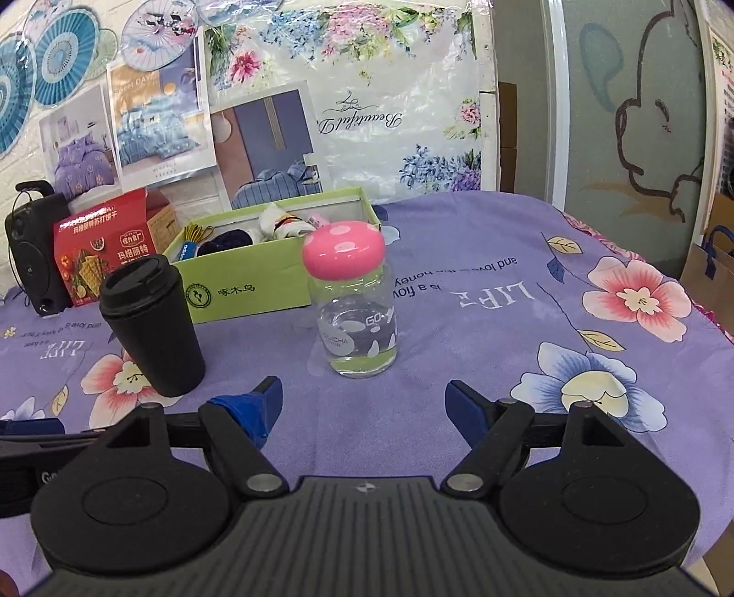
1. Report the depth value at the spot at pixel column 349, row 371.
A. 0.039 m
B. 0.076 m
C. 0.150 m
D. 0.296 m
D
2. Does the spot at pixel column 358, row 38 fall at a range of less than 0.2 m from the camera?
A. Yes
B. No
B
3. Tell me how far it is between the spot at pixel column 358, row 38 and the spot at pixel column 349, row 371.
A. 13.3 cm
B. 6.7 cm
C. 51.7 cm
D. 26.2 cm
C
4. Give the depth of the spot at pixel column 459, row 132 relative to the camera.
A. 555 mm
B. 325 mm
A
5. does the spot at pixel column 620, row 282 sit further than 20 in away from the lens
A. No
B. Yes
A
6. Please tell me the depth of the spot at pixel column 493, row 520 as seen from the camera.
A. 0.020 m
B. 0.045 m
B
